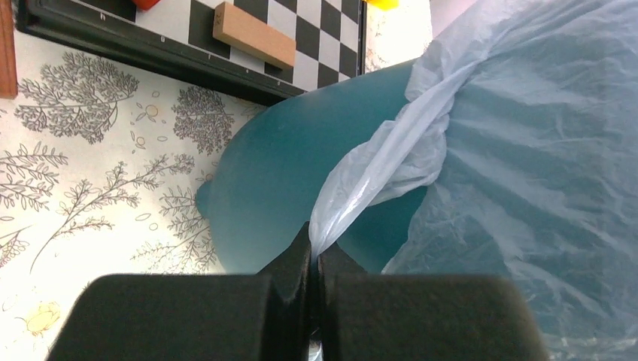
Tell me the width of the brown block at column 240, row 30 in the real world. 0.028 m
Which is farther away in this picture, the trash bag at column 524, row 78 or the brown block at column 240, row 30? the brown block
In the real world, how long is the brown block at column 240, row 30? 0.075 m
